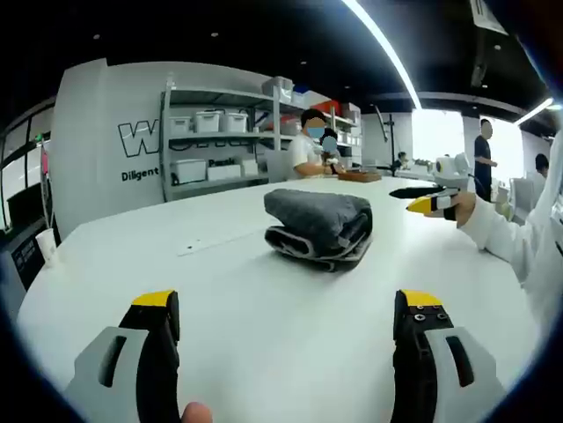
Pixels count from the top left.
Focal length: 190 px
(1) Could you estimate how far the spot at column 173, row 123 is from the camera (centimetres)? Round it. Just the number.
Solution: 166
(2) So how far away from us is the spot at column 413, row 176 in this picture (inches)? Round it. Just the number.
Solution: 96
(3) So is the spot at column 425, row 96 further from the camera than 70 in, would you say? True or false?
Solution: true
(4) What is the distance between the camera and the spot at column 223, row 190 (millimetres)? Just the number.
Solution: 2710
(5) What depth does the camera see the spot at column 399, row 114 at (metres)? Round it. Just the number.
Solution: 4.86
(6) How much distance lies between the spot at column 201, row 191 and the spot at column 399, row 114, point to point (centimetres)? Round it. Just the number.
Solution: 643
